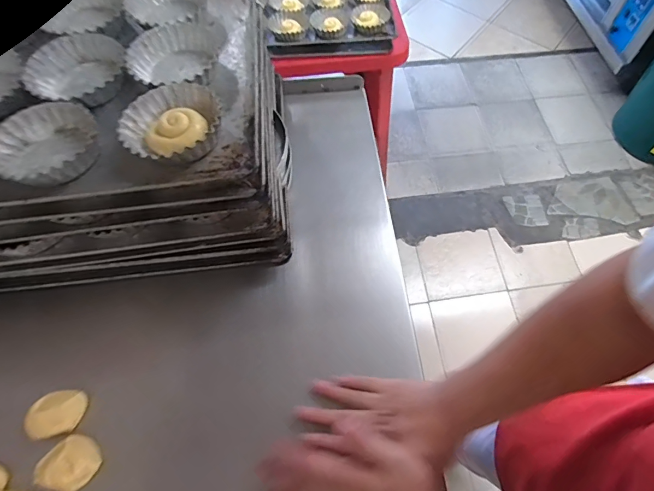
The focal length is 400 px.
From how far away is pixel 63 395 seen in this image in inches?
19.30

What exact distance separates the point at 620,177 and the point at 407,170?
950 millimetres

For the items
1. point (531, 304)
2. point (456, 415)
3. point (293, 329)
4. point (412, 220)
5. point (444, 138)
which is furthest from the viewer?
point (444, 138)

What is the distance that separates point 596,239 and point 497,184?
0.450 m

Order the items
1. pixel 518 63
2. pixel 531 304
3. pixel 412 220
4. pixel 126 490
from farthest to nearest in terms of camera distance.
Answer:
pixel 518 63 → pixel 412 220 → pixel 531 304 → pixel 126 490

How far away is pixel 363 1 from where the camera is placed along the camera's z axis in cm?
105.4

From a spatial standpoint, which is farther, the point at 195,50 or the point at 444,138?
the point at 444,138

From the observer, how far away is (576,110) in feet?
5.938

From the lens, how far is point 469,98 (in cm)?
192.2

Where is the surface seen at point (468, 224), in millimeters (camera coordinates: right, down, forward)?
(575, -85, 1550)

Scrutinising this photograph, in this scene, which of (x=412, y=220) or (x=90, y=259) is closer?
(x=90, y=259)

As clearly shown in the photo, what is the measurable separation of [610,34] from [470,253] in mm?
1433

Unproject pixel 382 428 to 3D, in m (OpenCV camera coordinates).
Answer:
(0.063, 0.202, 0.432)

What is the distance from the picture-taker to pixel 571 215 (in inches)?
60.27

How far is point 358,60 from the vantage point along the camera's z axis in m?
1.026

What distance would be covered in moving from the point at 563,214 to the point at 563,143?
16.74 inches

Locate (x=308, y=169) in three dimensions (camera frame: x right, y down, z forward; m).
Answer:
(-0.028, -0.124, 0.652)

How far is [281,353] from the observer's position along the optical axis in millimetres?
604

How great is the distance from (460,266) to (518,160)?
63.0 centimetres

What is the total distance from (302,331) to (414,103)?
5.370ft

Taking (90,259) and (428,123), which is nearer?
(90,259)

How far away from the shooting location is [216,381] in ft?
1.935

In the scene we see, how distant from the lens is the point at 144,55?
0.480m
